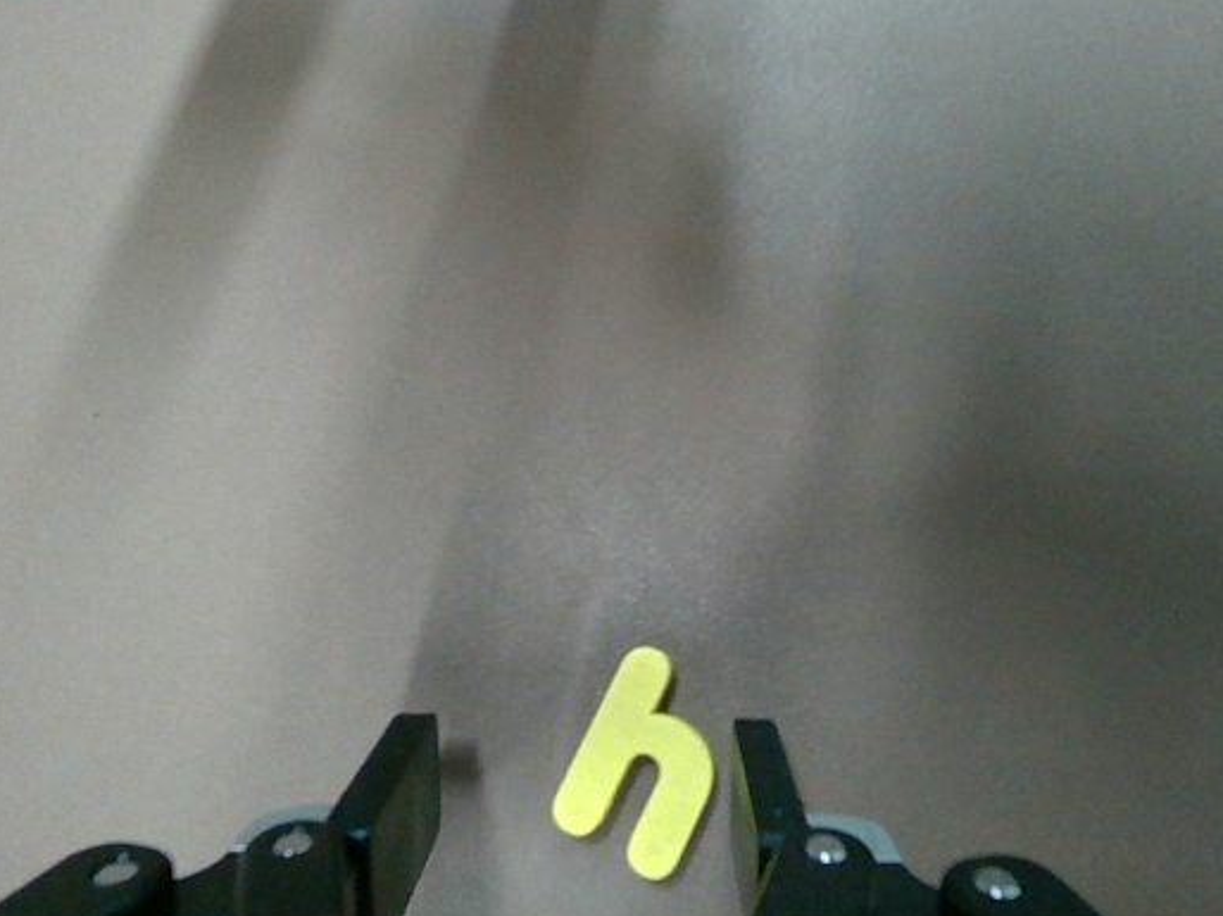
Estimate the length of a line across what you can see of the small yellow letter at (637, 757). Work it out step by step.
True size ≈ 2.3 cm
Opposite edges: (588, 733), (709, 793)
Apparent size = √((709 - 588)² + (793 - 733)²) = 135 px
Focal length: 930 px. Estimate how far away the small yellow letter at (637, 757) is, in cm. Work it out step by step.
Depth = focal length · true size / apparent size = 930 · 2.3 / 135 = 15.8 cm
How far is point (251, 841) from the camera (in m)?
0.12
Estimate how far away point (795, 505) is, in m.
0.17
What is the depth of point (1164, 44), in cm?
19.4
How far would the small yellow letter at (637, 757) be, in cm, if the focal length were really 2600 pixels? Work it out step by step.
Depth = focal length · true size / apparent size = 2600 · 2.3 / 135 = 44.3 cm
